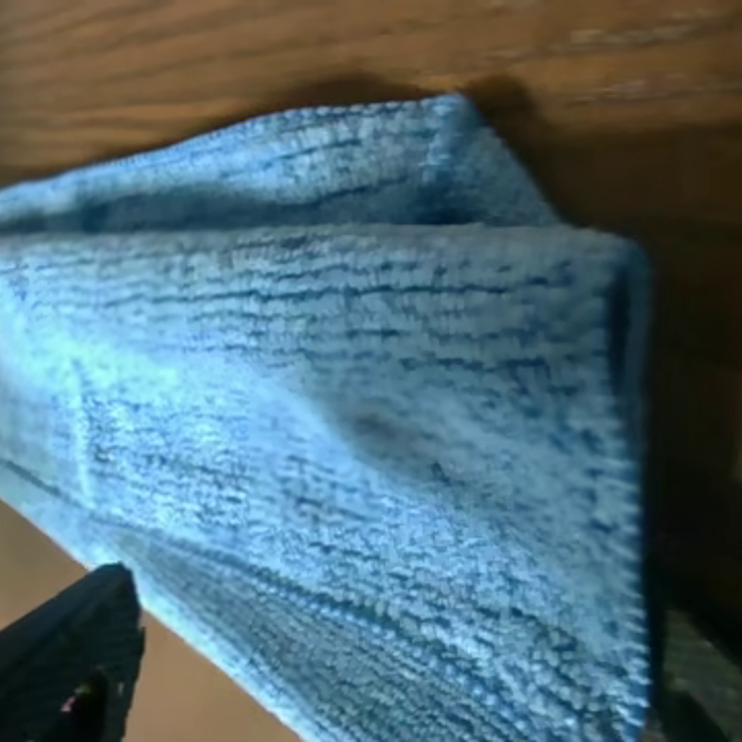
Operator: The blue cloth at (295,405) is the target. How far do I shift sideways and vertically to align?
Robot: 1.4 centimeters left / 1.8 centimeters up
Operator: Advance the TCP 4 centimeters along its approach direction: would it remain short of the blue cloth at (295,405)?
[A] No [B] Yes
Robot: A
